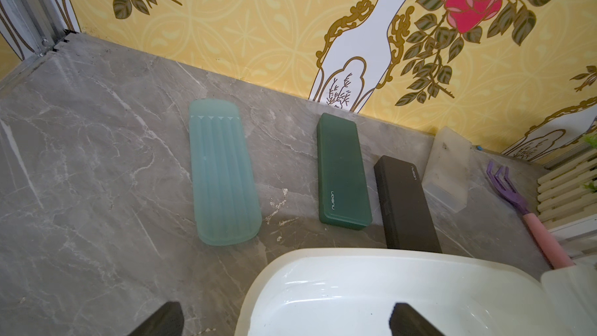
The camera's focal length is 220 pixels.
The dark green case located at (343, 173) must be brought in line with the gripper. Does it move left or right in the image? left
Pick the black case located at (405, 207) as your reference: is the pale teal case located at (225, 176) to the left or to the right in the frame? left
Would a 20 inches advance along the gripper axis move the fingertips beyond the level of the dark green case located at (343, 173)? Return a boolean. true
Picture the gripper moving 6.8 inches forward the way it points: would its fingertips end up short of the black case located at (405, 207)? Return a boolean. true
